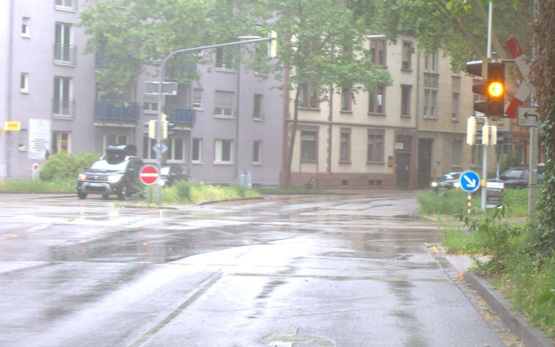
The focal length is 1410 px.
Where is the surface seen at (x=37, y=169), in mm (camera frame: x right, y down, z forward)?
(-11944, -185, 70137)

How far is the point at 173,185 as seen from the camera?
48.0 metres

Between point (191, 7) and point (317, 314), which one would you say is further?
point (191, 7)

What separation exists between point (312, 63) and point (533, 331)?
2651 inches

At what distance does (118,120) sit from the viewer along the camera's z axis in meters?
74.2

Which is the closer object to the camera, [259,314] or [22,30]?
[259,314]

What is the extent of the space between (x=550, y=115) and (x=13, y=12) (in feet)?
167

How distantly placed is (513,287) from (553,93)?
2935 millimetres

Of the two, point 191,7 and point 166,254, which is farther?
point 191,7

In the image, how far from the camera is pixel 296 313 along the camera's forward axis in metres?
14.7

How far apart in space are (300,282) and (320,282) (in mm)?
388

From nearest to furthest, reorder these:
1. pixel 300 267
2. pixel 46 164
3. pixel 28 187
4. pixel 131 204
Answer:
pixel 300 267 < pixel 131 204 < pixel 28 187 < pixel 46 164

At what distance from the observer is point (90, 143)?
240 feet

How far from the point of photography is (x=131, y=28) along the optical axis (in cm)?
7127

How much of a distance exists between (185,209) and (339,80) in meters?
33.4

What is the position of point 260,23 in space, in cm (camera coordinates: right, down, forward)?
(-85, -740, 6996)

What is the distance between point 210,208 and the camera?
148 feet

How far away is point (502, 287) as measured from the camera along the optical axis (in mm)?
16405

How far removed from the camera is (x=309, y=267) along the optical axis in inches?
792

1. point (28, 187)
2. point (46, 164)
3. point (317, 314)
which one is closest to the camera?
point (317, 314)

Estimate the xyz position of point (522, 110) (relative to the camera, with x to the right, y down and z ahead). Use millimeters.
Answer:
(3764, -957, 21663)

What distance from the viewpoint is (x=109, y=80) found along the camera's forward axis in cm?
7423

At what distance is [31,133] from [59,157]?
2.23 metres
